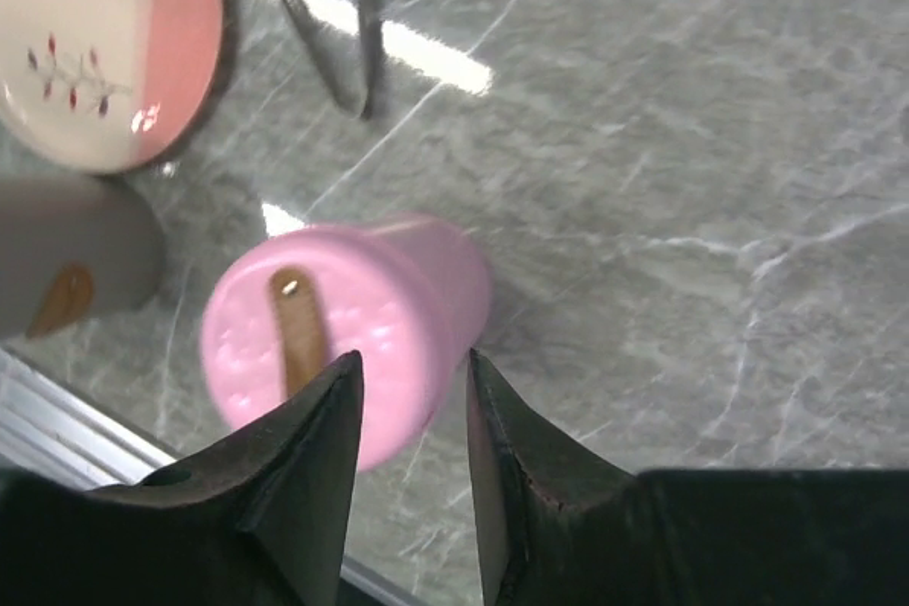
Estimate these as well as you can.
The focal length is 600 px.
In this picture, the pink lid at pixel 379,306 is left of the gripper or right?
Left.

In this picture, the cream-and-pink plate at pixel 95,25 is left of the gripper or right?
Left.

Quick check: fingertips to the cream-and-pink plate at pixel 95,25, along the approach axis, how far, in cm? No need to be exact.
32cm.

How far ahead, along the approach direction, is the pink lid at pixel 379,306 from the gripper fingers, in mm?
65mm.

